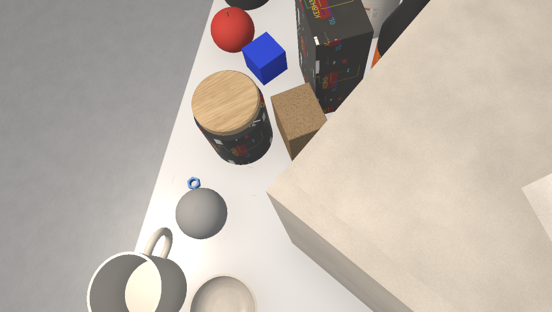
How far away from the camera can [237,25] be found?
0.535m

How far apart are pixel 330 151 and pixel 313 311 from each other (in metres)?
0.297

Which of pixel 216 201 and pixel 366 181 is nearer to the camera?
pixel 366 181

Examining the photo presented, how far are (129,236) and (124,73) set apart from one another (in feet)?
2.178

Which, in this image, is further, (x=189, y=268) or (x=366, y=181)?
(x=189, y=268)

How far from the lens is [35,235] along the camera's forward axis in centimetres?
127.3

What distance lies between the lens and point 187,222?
438 millimetres

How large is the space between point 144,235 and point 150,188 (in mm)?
833

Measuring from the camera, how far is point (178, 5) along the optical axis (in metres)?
1.566

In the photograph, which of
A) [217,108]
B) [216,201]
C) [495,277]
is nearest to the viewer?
[495,277]

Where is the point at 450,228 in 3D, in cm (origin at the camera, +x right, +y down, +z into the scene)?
(9.7, 4.0, 20.0)

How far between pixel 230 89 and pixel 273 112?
127mm

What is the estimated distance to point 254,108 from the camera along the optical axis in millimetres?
417

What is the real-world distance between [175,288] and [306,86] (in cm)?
29.4

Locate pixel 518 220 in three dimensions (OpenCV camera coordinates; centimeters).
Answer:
(13.3, 3.5, 19.8)

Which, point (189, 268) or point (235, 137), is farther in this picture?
point (189, 268)

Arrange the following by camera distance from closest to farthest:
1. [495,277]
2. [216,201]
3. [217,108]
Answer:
[495,277] < [217,108] < [216,201]

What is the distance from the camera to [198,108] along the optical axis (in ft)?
1.395

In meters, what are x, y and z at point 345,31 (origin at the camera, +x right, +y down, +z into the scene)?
(0.074, -0.131, 0.380)

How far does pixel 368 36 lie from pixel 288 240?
0.270 m

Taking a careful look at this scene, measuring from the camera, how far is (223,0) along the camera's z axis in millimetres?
629

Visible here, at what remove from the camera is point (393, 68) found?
0.781 feet

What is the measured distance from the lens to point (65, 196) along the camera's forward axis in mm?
1312
